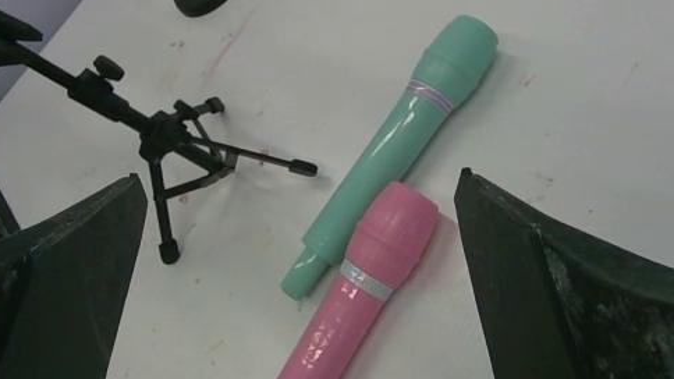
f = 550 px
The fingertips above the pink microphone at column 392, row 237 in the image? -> Yes.
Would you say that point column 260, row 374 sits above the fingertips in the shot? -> No.
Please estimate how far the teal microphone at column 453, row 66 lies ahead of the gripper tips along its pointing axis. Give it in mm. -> Roughly 187 millimeters ahead of the tips.
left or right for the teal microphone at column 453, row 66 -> Right!
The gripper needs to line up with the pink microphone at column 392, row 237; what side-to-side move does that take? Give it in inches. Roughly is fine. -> It comes to 2 inches right.
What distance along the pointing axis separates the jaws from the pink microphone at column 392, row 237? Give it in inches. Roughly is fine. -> 3 inches or so.
